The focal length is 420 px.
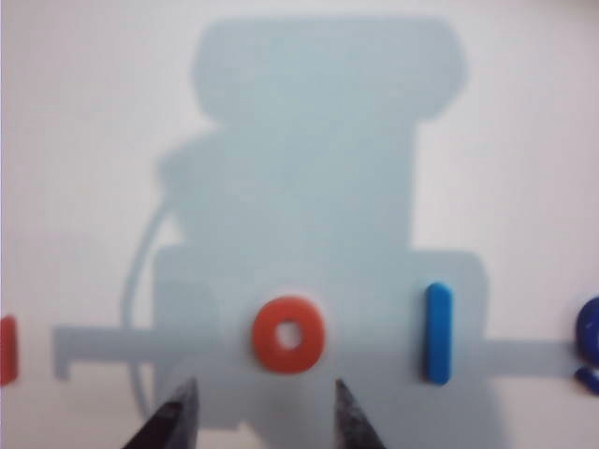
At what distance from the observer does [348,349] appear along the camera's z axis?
147mm

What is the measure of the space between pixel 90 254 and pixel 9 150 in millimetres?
44

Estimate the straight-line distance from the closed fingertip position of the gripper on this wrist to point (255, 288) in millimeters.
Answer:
53

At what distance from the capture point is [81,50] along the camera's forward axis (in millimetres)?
140

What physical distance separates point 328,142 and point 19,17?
110mm

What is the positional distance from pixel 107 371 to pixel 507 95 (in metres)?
0.16

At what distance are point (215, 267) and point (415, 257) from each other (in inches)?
2.67

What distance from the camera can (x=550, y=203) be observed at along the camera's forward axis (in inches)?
5.49

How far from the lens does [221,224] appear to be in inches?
5.68

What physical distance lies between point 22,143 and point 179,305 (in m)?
0.08

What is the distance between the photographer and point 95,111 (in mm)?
142

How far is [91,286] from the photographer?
0.487 ft

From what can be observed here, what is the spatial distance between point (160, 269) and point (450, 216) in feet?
0.33

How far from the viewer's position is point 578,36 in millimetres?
134

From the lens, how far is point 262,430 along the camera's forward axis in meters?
0.15

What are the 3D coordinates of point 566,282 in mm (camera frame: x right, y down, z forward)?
(87, 20, 142)

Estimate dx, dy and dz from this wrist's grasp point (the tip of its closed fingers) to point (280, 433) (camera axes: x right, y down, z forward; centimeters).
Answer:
(0.0, 3.7, 5.5)

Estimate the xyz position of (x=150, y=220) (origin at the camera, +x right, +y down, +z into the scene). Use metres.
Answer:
(-0.053, -0.001, 0.145)

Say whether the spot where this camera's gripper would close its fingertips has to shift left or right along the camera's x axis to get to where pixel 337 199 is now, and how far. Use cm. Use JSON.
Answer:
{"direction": "right", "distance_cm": 2.0}

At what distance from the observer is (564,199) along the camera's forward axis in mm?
139

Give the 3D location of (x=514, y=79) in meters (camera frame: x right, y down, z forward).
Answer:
(0.066, -0.046, 0.136)

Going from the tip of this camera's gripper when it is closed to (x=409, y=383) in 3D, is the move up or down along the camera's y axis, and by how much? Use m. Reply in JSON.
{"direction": "down", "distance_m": 0.018}
